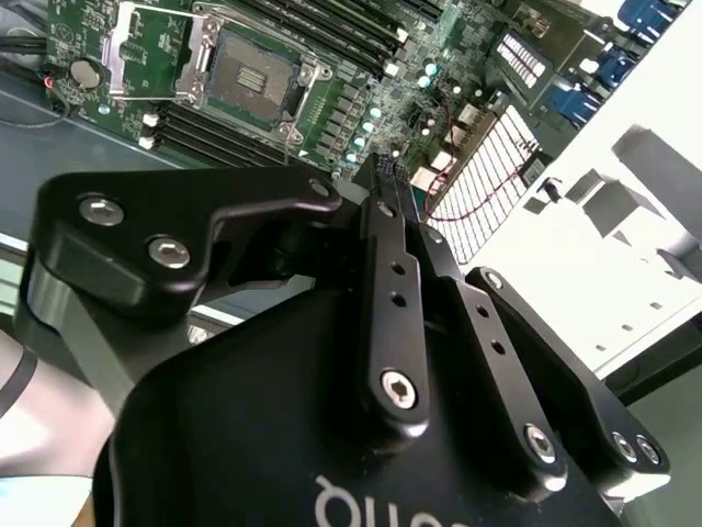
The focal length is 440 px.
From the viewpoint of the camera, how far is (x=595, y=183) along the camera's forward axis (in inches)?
13.06

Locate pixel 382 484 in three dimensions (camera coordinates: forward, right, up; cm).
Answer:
(6.3, 0.5, -3.3)

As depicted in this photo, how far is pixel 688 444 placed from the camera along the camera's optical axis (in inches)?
64.49

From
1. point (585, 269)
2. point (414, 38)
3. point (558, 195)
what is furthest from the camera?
point (585, 269)

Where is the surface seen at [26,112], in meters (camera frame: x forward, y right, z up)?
(0.323, -0.242, 0.113)

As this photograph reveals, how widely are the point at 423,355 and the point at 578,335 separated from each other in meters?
0.50

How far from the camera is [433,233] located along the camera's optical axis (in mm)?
135

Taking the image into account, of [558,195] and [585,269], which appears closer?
[558,195]

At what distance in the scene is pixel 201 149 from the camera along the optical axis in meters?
0.35

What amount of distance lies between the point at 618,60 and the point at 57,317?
0.23m

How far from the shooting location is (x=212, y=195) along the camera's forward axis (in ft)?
0.30

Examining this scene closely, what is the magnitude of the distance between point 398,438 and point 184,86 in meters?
0.32

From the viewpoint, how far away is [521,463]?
70mm

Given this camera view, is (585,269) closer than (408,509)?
No

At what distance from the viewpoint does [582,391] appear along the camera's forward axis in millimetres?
99

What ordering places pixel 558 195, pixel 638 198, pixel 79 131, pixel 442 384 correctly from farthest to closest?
pixel 638 198, pixel 79 131, pixel 558 195, pixel 442 384

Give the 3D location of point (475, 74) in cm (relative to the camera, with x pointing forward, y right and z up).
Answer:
(30.8, 9.0, 13.4)

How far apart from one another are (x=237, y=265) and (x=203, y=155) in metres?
0.28

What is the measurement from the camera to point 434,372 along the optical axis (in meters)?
0.09

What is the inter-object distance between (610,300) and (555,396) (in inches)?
16.92

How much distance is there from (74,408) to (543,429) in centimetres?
43.9

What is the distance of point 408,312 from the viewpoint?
88 millimetres

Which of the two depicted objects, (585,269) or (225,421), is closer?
(225,421)
